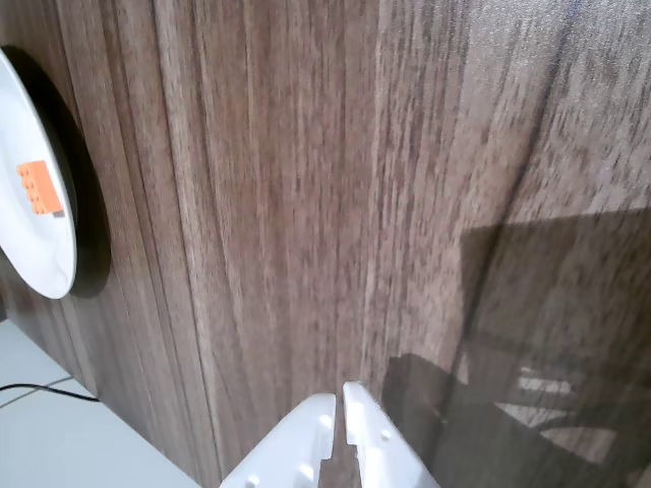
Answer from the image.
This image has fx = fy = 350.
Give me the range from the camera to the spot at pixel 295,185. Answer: 0.137 meters
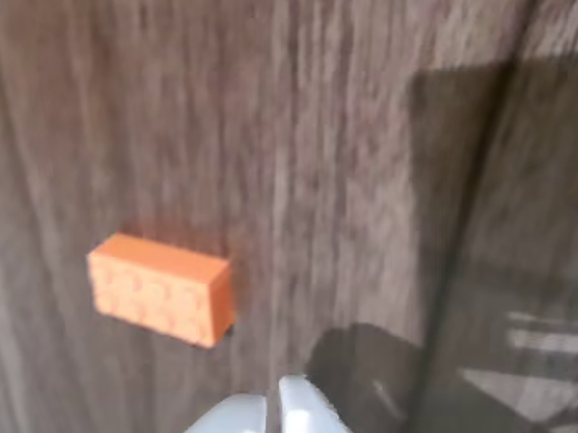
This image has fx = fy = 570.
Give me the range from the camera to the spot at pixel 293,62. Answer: 0.109 meters
